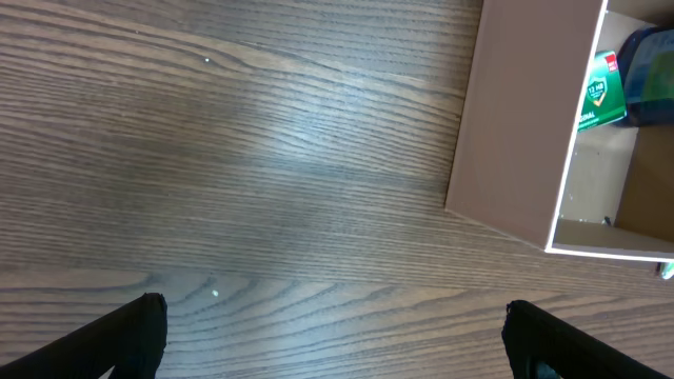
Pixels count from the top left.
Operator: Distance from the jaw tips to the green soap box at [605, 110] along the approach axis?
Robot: Approx. 195 mm.
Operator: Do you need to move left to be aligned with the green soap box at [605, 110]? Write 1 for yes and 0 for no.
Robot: 0
